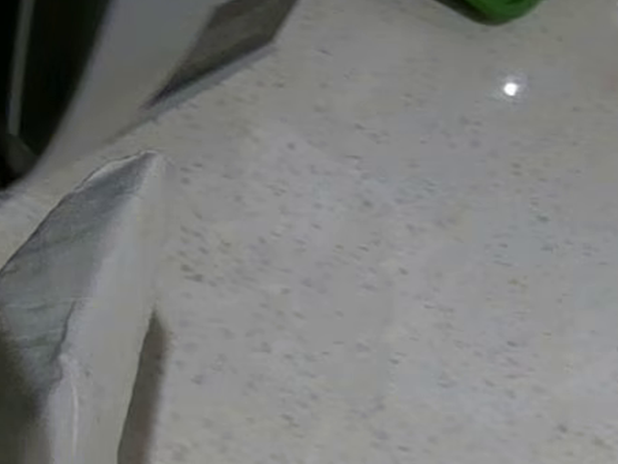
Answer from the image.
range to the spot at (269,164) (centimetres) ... 36
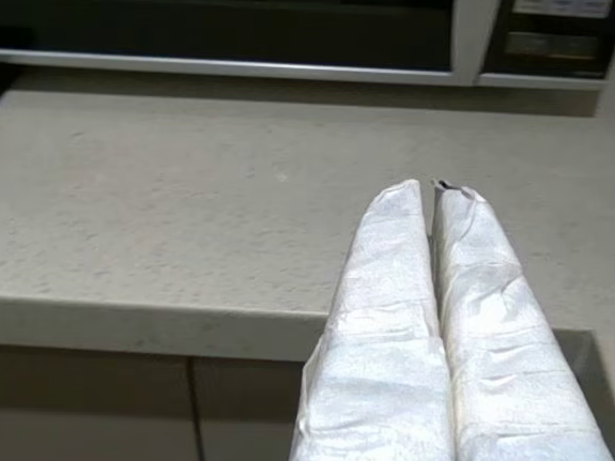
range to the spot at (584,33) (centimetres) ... 46
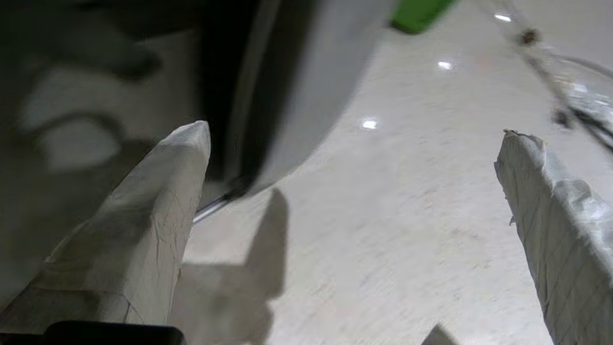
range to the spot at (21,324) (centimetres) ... 7
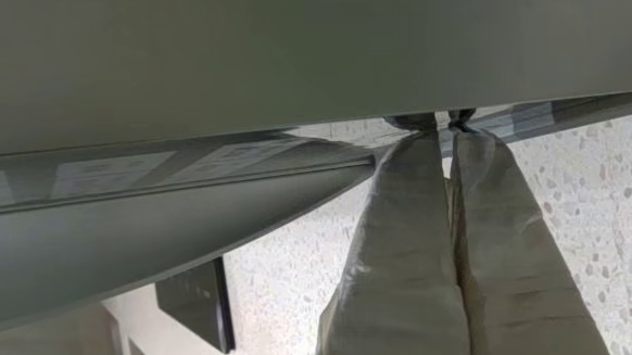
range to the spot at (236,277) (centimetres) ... 49
